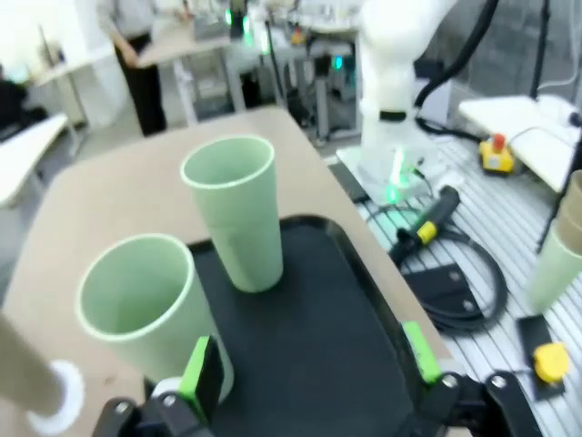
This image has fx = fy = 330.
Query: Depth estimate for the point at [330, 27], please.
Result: About 176.8 cm
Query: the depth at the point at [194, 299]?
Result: About 19.8 cm
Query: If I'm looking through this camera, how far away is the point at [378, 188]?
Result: About 71.7 cm
